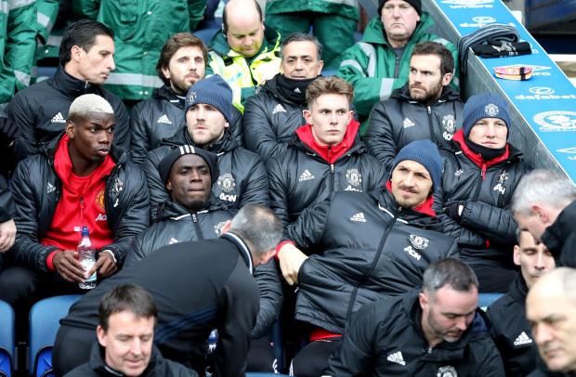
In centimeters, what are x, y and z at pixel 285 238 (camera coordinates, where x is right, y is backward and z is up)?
(-1, -1348, -28)

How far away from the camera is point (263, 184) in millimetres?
14125

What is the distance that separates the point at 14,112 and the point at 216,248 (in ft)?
15.0

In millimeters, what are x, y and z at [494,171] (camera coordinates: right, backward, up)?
(1263, -14445, 105)

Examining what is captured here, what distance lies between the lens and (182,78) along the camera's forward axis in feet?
50.8

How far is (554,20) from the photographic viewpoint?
23.7 meters

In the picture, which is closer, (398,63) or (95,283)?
(95,283)

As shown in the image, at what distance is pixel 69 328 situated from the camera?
10633 mm

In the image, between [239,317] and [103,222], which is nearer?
[239,317]

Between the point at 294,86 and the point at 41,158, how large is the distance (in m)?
2.41

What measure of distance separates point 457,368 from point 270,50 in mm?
5885

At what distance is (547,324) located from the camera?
340 inches

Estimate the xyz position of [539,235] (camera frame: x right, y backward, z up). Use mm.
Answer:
(1200, -11289, -224)

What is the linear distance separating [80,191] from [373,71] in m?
3.45

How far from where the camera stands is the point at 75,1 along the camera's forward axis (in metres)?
17.4

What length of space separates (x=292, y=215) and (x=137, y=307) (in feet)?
14.4

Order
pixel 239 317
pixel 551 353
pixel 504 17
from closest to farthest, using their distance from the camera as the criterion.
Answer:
pixel 551 353
pixel 239 317
pixel 504 17

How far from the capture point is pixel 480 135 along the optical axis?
14.5 metres

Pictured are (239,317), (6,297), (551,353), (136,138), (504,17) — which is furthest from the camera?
(504,17)

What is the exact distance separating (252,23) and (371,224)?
11.5ft

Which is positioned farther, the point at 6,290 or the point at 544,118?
the point at 544,118

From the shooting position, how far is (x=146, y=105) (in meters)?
15.4

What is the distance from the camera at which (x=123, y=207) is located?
13.7 m
